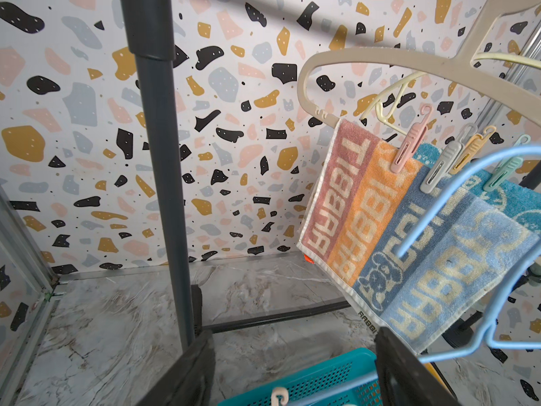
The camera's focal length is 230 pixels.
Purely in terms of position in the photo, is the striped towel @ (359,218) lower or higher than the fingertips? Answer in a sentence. In the photo, the striped towel @ (359,218) appears higher than the fingertips.
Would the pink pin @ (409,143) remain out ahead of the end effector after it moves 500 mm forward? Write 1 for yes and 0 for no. 0
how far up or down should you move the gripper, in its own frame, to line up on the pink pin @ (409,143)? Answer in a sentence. Shift 34 mm up to line up.
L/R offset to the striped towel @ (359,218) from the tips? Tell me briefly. 96 mm to the right, approximately.
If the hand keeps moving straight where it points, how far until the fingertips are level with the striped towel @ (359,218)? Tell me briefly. Roughly 232 mm ahead of the tips.
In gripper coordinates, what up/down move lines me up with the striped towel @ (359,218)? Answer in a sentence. Go 72 mm down.
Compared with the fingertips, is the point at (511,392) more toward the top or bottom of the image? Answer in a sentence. The point at (511,392) is nearer the bottom of the image than the fingertips.
